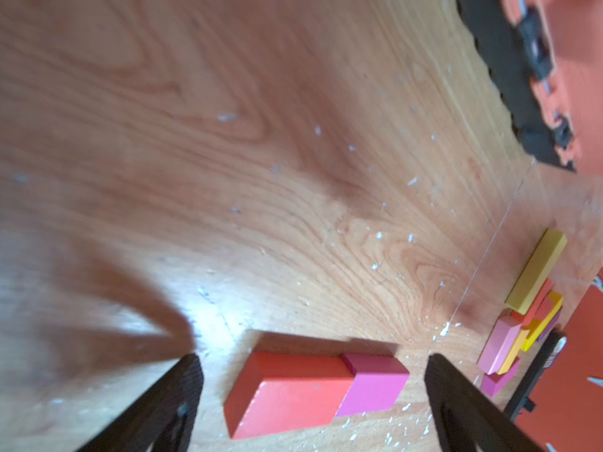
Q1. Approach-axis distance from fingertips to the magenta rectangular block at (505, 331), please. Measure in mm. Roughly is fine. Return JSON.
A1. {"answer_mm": 135}

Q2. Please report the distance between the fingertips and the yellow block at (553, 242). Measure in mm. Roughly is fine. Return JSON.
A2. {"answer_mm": 304}

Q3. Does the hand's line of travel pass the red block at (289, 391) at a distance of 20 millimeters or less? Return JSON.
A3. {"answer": false}

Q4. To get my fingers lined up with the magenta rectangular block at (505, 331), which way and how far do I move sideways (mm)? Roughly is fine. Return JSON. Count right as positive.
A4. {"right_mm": 209}

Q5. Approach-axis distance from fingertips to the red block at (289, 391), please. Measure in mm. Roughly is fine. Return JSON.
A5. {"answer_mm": 9}

